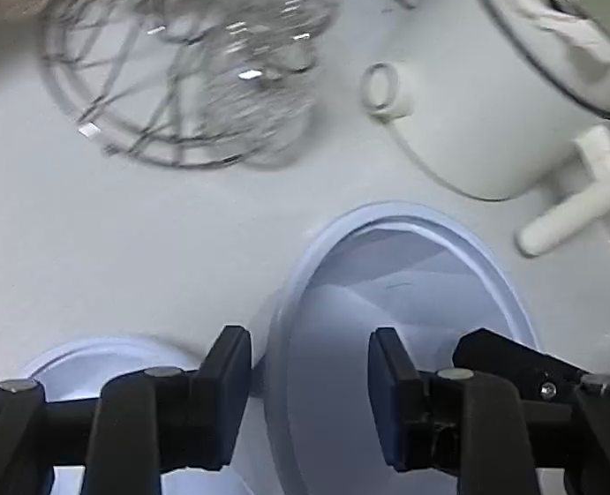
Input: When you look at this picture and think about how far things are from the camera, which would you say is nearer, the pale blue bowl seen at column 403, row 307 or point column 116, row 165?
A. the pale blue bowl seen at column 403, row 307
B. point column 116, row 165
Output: A.
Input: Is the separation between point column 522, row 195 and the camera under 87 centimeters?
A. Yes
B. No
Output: A.
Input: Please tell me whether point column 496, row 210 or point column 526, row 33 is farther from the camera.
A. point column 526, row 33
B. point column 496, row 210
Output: B.
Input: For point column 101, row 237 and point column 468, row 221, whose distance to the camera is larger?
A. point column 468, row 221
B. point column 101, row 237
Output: A.
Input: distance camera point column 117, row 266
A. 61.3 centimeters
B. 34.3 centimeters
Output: B.
